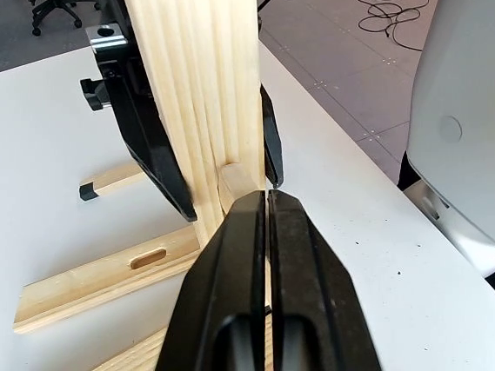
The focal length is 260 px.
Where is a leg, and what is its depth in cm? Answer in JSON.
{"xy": [194, 59], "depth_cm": 9.4}
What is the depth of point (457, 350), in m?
0.189
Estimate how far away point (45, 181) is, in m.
0.316
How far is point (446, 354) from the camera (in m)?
0.188
